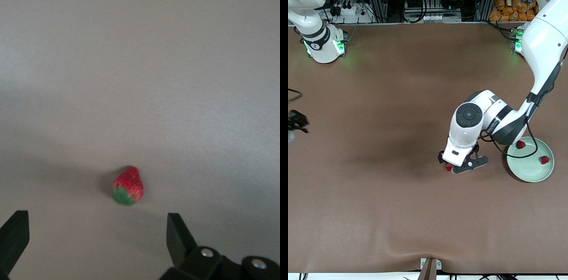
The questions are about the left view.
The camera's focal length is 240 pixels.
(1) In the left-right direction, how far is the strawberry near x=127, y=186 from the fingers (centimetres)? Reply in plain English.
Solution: For the fingers to line up with the strawberry near x=127, y=186, the hand should shift 2.3 centimetres to the right.
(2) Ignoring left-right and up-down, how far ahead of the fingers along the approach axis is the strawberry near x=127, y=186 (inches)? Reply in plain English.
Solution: Moving straight along its axis, the tool tip reaches the level of the strawberry near x=127, y=186 after 2.1 inches.
